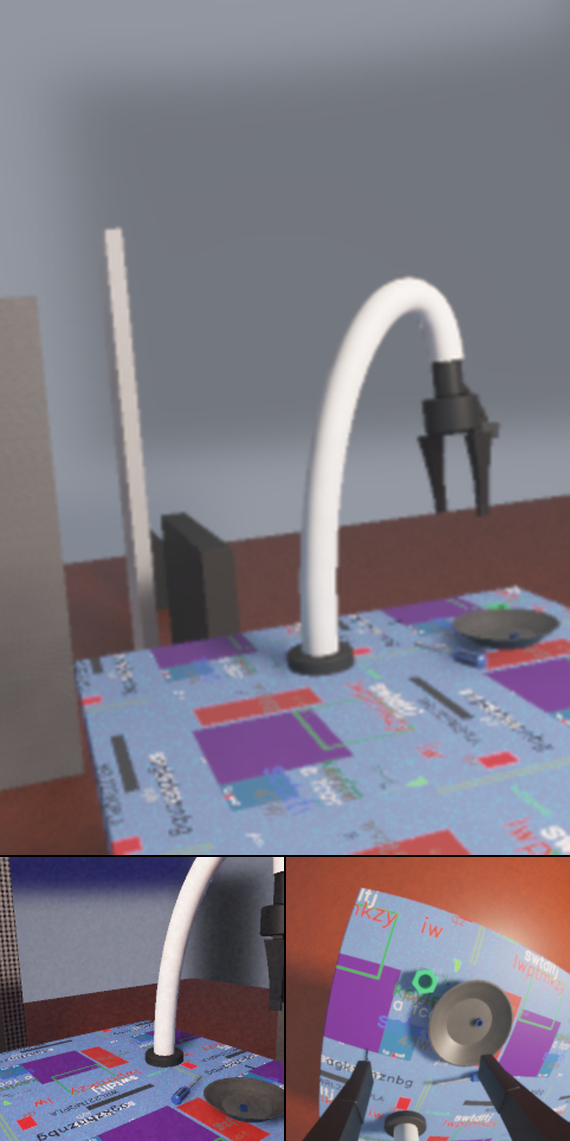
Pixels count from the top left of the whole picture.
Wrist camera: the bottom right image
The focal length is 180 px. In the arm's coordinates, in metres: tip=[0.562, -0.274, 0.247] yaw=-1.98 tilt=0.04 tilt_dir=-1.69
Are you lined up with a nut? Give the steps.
Nut: at (432, 984)
Spot straight below the gripper: (412, 1009)
Gap right in the picture: about 0.029 m
Gap up in the picture: about 0.040 m
Picture right, in the arm's axes = (cos(yaw), sin(yaw)) = (cos(-1.98), sin(-1.98)) = (-0.398, -0.917)
Picture up, in the arm's axes = (-sin(yaw), cos(yaw)) = (0.917, -0.398)
Move = gap right * picture right + gap up * picture up = 0.029 * (-0.398, -0.917) + 0.040 * (0.917, -0.398) = (0.025, -0.043) m
Target = tip + move = (0.562, -0.274) + (0.025, -0.043) = (0.587, -0.317) m
Length of the move = sqrt(0.025^2 + (-0.043)^2) = 0.050 m
Lined up (within 0.02 m)? 0.050 >= 0.02, so no
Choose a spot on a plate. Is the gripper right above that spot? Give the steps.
Plate: at (460, 1026)
Spot straight below the gripper: (412, 1009)
Gap right in the picture: about 0.077 m
Gap up in the picture: about -0.032 m
Picture right, in the arm's axes = (cos(yaw), sin(yaw)) = (cos(-1.98), sin(-1.98)) = (-0.398, -0.917)
Picture up, in the arm's axes = (-sin(yaw), cos(yaw)) = (0.917, -0.398)
Move = gap right * picture right + gap up * picture up = 0.077 * (-0.398, -0.917) + (-0.032) * (0.917, -0.398) = (-0.060, -0.058) m
Target = tip + move = (0.562, -0.274) + (-0.060, -0.058) = (0.502, -0.332) m
Length of the move = sqrt((-0.060)^2 + (-0.058)^2) = 0.083 m
Lined up (within 0.02 m)? 0.083 >= 0.02, so no
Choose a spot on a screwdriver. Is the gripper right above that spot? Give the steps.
Screwdriver: at (471, 1077)
Spot straight below the gripper: (412, 1009)
Gap right in the picture: about 0.103 m
Gap up in the picture: about -0.131 m
Picture right, in the arm's axes = (cos(yaw), sin(yaw)) = (cos(-1.98), sin(-1.98)) = (-0.398, -0.917)
Picture up, in the arm's axes = (-sin(yaw), cos(yaw)) = (0.917, -0.398)
Move = gap right * picture right + gap up * picture up = 0.103 * (-0.398, -0.917) + (-0.131) * (0.917, -0.398) = (-0.161, -0.042) m
Target = tip + move = (0.562, -0.274) + (-0.161, -0.042) = (0.401, -0.316) m
Length of the move = sqrt((-0.161)^2 + (-0.042)^2) = 0.166 m
Lined up (within 0.02 m)? 0.166 >= 0.02, so no
